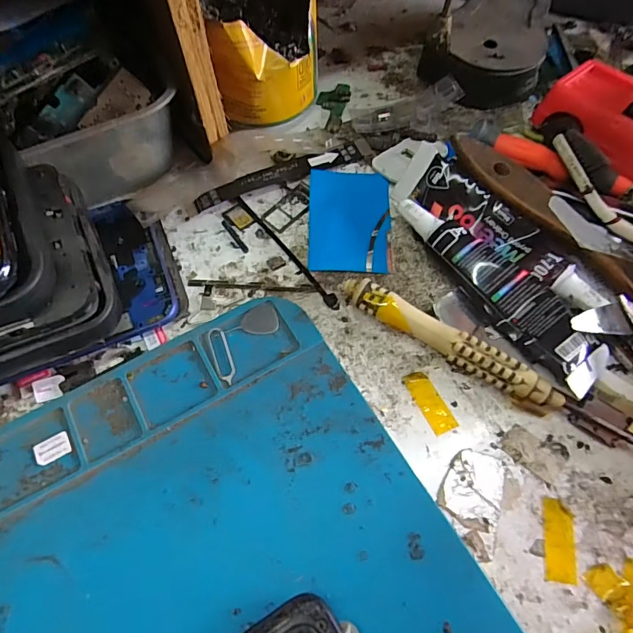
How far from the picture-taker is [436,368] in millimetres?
183

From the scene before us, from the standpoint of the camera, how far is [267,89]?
0.220 metres

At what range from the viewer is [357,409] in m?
0.175

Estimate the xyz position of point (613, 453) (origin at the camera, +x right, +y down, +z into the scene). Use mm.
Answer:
(110, 51, 166)

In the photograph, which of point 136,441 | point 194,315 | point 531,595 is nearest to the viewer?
point 531,595

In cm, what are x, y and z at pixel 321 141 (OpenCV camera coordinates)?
(0.3, -9.4, 24.1)

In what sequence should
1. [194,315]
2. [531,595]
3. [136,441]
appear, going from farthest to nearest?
1. [194,315]
2. [136,441]
3. [531,595]

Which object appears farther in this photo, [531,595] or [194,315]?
[194,315]

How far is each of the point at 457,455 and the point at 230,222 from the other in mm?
146

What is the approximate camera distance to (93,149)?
0.647ft

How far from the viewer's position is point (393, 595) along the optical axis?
0.477 feet

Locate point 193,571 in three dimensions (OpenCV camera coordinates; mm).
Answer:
(-41, 85, 150)

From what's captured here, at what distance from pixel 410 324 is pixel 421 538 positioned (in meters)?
0.078

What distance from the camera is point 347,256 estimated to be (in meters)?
0.209

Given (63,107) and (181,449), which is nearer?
(181,449)

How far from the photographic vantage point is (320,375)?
0.181 meters

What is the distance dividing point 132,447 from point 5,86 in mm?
155

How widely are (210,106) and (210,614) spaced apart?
203 mm

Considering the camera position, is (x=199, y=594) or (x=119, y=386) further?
(x=119, y=386)

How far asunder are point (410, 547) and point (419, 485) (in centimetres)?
2.1

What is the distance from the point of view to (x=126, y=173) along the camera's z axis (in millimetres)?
218

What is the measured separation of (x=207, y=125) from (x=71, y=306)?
0.366 feet

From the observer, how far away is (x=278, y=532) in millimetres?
154
